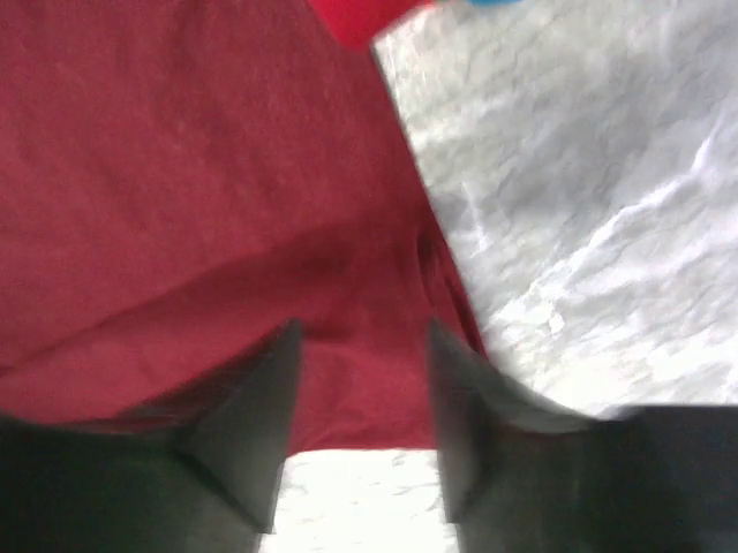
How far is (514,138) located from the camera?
16.6 centimetres

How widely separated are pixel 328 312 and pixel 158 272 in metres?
0.088

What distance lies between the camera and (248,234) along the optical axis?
20.6 cm

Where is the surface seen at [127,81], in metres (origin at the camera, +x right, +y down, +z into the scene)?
(-0.104, -0.080, 0.186)

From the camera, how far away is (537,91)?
15.8 centimetres

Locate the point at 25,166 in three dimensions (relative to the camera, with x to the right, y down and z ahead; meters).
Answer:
(-0.168, -0.051, 0.214)

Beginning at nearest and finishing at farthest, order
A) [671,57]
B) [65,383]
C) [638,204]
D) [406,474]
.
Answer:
[671,57] < [638,204] < [406,474] < [65,383]

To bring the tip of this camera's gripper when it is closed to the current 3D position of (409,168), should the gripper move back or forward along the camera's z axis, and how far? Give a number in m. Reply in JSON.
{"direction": "forward", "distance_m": 0.029}

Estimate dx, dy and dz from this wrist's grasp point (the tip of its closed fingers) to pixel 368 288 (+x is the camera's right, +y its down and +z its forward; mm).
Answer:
(1, -12, 56)

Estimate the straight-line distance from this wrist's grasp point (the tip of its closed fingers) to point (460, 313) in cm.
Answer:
6.6

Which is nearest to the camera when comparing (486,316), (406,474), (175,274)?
(486,316)

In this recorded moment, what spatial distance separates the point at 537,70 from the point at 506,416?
130mm

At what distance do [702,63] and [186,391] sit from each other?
179 millimetres

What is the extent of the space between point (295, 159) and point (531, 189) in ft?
0.309

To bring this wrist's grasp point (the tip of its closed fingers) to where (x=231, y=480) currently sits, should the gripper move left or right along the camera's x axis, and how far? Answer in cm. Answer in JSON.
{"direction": "left", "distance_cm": 2.1}

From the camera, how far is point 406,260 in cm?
19.6

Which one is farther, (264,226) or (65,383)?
(65,383)

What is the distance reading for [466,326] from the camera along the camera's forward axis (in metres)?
0.198

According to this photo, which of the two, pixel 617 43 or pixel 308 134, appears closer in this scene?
pixel 617 43

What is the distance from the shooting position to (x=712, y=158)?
0.513ft

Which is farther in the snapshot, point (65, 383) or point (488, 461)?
point (65, 383)

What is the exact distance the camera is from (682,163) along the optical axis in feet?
0.521

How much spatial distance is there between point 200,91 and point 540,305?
0.166m

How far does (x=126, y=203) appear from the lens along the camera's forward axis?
0.211 meters

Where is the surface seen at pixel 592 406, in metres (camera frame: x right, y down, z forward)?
(0.099, 0.061, 0.209)

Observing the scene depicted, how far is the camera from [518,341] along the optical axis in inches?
7.95

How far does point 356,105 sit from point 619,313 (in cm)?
13.6
